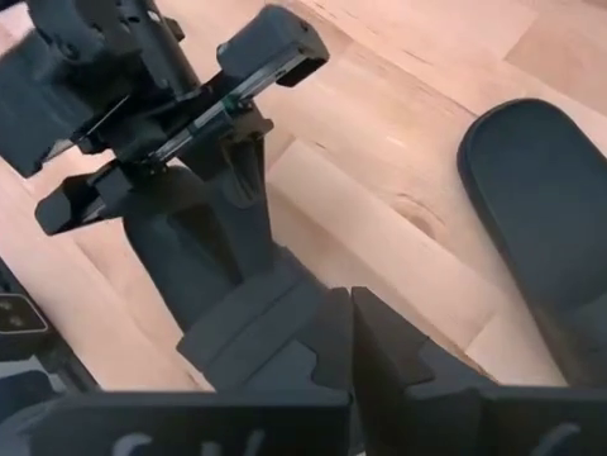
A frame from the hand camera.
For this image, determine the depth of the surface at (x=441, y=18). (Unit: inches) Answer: 12.7
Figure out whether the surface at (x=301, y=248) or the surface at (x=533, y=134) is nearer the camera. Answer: surface at (x=533, y=134)
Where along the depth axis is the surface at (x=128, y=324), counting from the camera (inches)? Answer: 12.6
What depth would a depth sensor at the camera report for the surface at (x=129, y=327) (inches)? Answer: 12.6
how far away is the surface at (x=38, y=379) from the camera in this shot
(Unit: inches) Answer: 12.5
